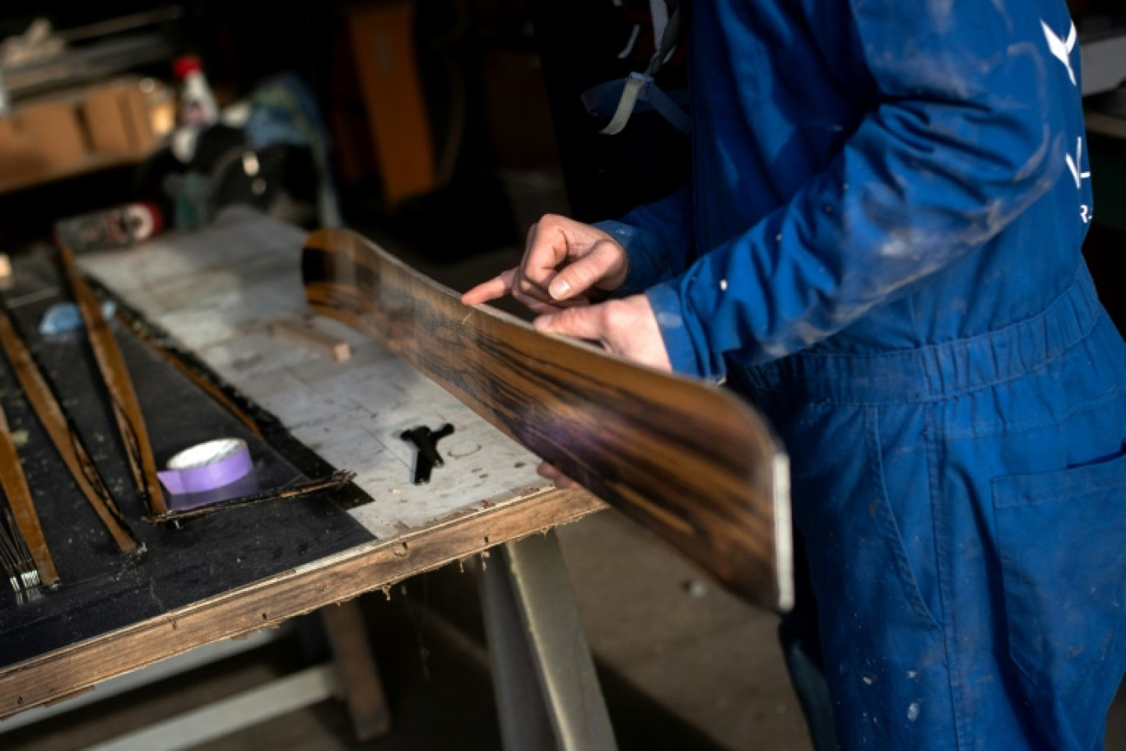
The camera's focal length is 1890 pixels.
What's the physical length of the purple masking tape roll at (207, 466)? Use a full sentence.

Judging from the image, the purple masking tape roll at (207, 466) is about 0.12 metres long.

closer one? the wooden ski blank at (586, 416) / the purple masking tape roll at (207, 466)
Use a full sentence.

Of the wooden ski blank at (586, 416) and the purple masking tape roll at (207, 466), the one in front from the camera's view is the wooden ski blank.

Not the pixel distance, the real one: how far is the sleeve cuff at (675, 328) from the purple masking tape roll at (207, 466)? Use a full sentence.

In the real scene, the sleeve cuff at (675, 328) and the purple masking tape roll at (207, 466) are separated by 0.78 metres, point to point.

